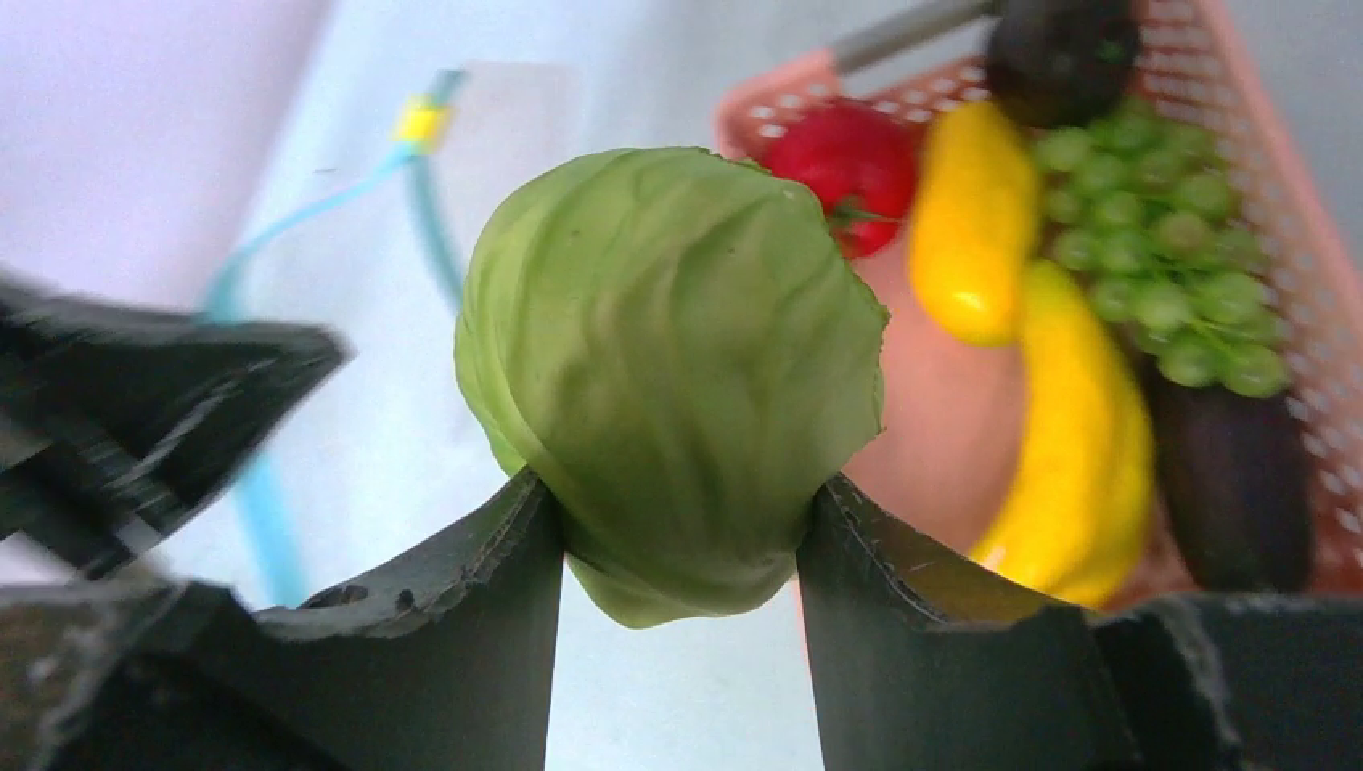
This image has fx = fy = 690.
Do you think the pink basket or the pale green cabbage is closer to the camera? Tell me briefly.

The pale green cabbage, by the look of it.

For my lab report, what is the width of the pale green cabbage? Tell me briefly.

0.065 m or so.

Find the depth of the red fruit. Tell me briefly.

Close to 0.331 m.

